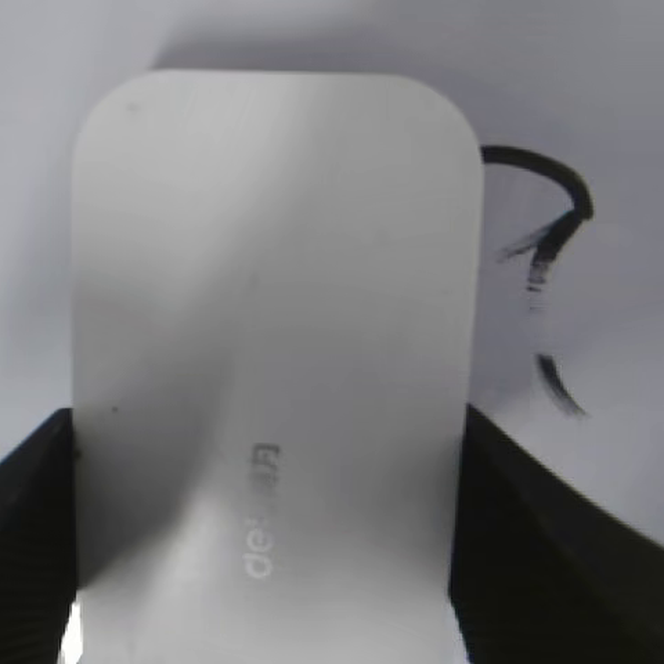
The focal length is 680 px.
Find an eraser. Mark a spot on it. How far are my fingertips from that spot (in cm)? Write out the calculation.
Where the fingertips would meet: pixel (260, 449), depth ≈ 12.1 cm
Eraser: pixel (273, 251), depth ≈ 10.5 cm
Ahead = object depth - fingertip depth = 10.5 - 12.1 = -1.6 cm
Right of the fingertips ≈ 0.2 cm
Down from the fingertips ≈ -3.4 cm
Total distance = sqrt(ahead^2 + right^2 + down^2) = sqrt((-1.6)^2 + 0.2^2 + (-3.4)^2) = 3.8 cm
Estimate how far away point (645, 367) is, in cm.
14.1
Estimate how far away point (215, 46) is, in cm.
13.7
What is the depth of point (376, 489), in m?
0.11
